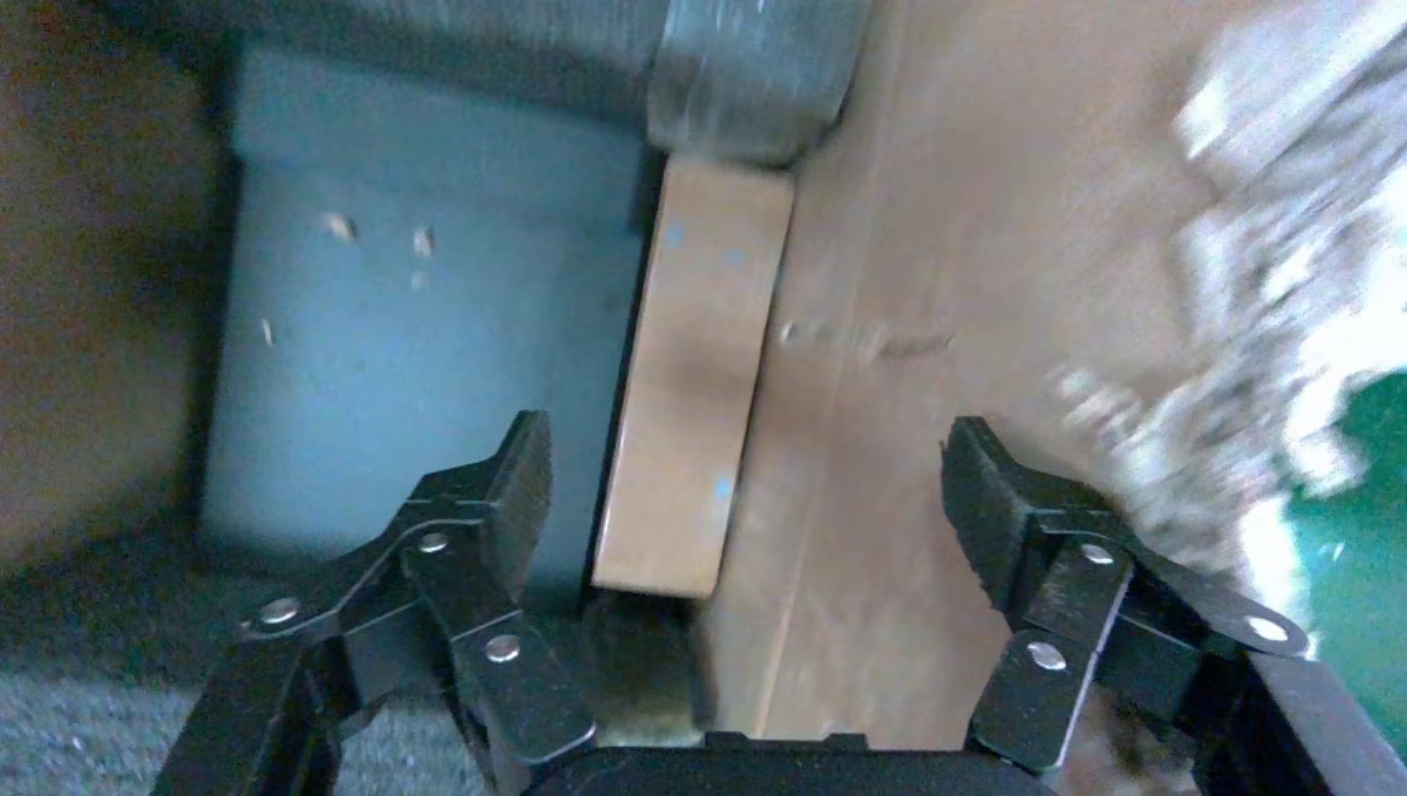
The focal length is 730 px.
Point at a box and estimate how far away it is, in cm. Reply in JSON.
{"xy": [691, 398], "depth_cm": 29.2}
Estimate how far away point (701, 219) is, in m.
0.283
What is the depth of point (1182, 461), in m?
0.116
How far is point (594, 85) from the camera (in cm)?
27.2
